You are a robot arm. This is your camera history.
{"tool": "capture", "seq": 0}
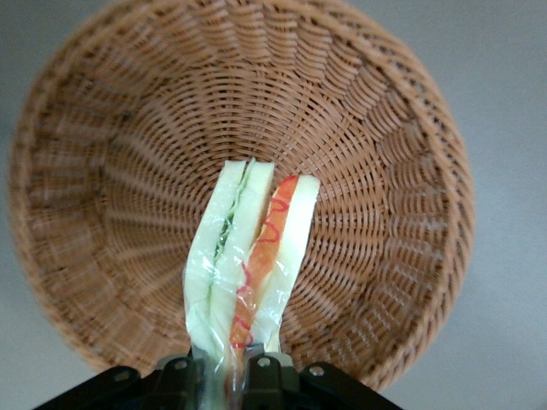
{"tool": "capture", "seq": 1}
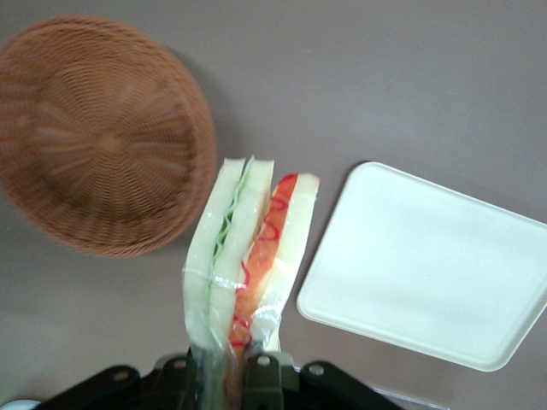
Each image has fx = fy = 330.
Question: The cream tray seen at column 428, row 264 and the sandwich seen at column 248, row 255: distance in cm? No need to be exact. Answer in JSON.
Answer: {"estimate_cm": 46}

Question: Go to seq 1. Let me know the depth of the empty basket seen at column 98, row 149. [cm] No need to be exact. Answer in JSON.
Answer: {"estimate_cm": 45}

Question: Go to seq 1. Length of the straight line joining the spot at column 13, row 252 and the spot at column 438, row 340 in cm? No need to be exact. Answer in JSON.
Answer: {"estimate_cm": 70}

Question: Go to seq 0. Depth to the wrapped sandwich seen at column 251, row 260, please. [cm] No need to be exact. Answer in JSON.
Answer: {"estimate_cm": 14}

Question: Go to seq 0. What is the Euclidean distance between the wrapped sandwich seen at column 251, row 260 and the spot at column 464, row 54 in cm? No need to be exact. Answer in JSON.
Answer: {"estimate_cm": 21}

